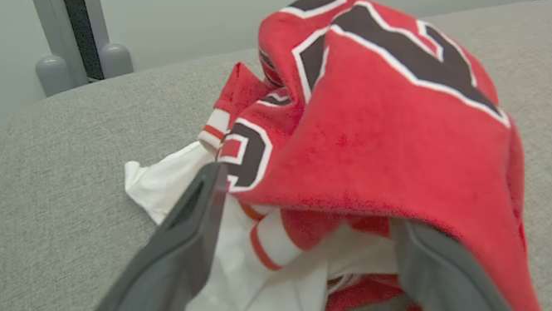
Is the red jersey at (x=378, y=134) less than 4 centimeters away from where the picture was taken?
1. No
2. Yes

1.

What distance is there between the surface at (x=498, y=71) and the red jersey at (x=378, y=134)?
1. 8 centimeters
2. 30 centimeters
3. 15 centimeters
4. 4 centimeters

2.

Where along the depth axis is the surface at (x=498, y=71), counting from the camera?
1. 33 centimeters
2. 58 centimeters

1.

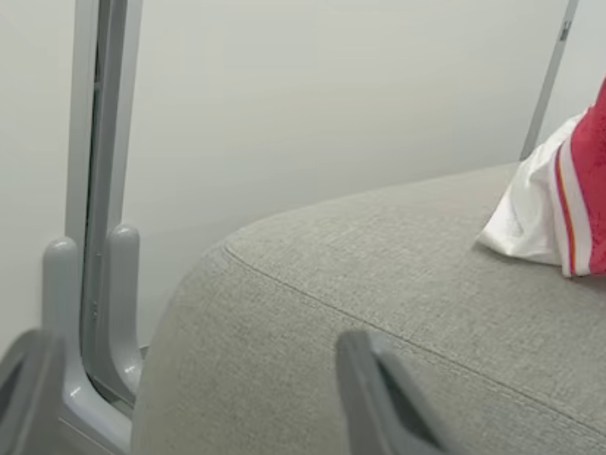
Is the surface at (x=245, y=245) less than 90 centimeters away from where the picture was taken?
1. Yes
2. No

1.

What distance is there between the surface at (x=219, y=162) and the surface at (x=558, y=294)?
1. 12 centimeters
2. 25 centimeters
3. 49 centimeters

3.

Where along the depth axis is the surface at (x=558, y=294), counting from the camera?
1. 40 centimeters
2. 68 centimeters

1.

